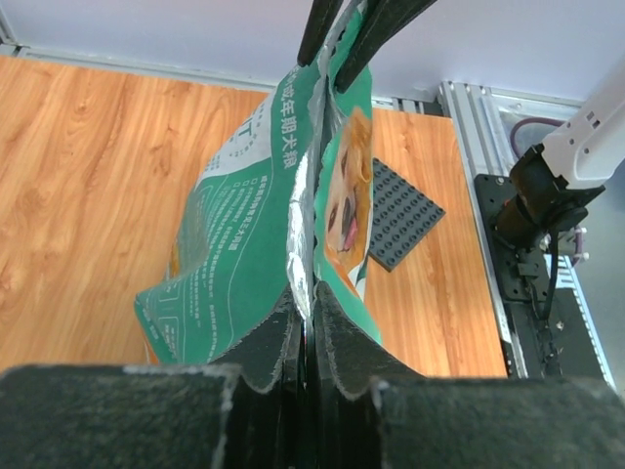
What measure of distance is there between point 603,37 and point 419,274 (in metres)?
0.514

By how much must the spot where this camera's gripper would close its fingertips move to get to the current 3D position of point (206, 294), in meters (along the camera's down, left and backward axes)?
(0.009, 0.047, -0.044)

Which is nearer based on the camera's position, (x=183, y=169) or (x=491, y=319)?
(x=491, y=319)

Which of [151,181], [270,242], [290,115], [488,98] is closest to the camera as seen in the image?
[270,242]

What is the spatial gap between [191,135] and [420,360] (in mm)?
416

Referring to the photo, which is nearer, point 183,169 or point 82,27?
point 183,169

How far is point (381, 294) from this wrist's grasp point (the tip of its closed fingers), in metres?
0.369

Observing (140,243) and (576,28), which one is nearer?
(140,243)

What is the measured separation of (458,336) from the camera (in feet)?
1.613

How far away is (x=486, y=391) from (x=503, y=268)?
1.843 feet

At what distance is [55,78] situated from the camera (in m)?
0.600

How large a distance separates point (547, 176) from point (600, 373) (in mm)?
244

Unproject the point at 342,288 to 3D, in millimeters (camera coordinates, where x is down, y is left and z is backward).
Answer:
(26, -14, -206)

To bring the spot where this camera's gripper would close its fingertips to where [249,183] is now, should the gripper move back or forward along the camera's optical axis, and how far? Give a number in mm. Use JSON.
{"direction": "forward", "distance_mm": 64}

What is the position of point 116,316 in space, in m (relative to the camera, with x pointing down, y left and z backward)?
(0.086, 0.205, -0.440)

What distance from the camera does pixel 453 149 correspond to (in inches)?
25.84

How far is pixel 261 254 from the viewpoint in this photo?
184mm

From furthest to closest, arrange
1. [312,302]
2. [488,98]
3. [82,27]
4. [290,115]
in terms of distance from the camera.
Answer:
[488,98] → [82,27] → [290,115] → [312,302]

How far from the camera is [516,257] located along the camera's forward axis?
555 millimetres

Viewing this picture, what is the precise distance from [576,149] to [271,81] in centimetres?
48.4

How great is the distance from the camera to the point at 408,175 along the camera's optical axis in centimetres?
61.3

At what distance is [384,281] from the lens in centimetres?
51.4

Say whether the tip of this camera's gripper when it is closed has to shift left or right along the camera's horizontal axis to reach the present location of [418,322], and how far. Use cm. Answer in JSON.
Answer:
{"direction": "right", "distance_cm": 12.5}

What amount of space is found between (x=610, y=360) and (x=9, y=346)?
668 millimetres

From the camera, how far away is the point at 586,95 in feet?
2.514

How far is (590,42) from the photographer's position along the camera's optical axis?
679mm

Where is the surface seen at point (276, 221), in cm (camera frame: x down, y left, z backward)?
(-0.6, 1.6, -18.9)
